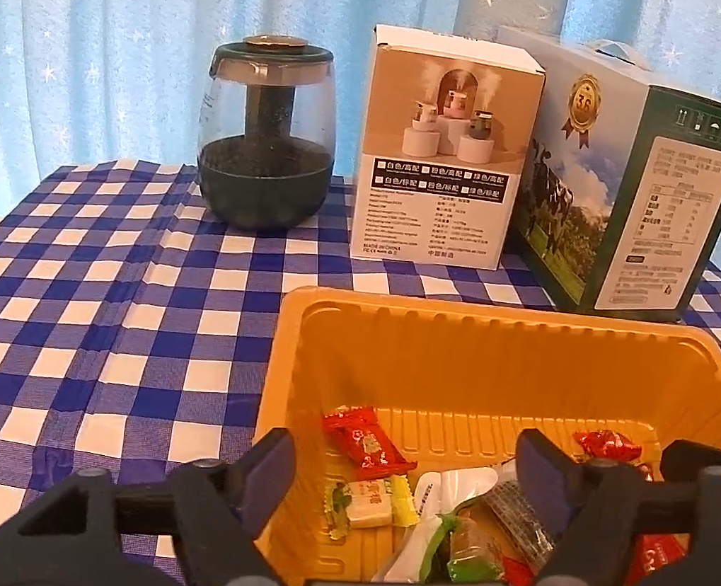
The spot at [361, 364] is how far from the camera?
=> 29.5 cm
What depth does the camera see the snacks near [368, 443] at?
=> 26.4 cm
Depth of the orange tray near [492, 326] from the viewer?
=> 28.4 cm
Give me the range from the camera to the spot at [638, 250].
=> 36.7 cm
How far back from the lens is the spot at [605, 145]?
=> 34.5 cm
